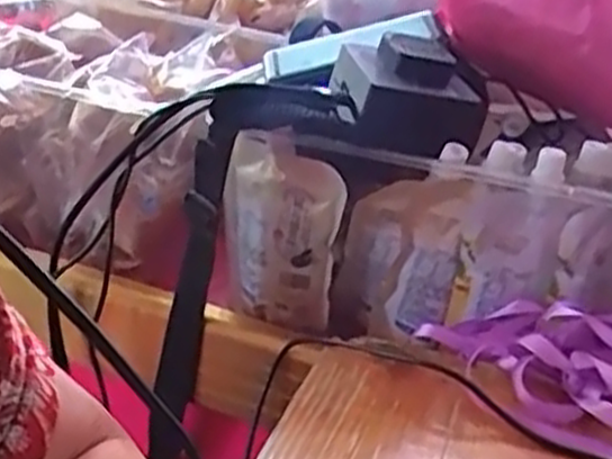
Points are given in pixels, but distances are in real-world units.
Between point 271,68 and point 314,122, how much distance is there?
4.24 inches

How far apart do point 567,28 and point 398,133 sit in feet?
0.583

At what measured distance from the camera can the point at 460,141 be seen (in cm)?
53.2

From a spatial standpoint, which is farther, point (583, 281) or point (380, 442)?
point (583, 281)

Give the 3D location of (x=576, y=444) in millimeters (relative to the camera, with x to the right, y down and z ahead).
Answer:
(130, 104, 422)

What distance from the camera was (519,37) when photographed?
0.650 metres

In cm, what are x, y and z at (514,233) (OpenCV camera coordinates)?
(12.7, 0.2, 53.2)

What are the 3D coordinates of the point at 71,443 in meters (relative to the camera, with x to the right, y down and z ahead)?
(-0.082, 0.075, 0.301)

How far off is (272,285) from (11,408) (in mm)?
322

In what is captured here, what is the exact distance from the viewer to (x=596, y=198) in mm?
498

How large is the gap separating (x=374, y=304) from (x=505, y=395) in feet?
0.517

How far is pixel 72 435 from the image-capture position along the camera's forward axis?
0.304 m

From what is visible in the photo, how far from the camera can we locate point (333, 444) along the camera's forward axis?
41.8 centimetres

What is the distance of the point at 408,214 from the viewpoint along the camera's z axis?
555 millimetres

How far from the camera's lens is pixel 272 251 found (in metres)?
0.575

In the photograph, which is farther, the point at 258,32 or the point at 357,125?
the point at 258,32

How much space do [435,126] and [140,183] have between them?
0.694 feet

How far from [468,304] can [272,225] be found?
0.443 ft

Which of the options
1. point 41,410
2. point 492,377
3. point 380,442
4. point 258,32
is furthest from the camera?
point 258,32

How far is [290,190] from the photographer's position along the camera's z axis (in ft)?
1.843

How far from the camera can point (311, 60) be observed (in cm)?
59.8

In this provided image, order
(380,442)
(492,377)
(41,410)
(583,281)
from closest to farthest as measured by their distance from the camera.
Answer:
(41,410)
(380,442)
(492,377)
(583,281)

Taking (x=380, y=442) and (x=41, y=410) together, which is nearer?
(x=41, y=410)
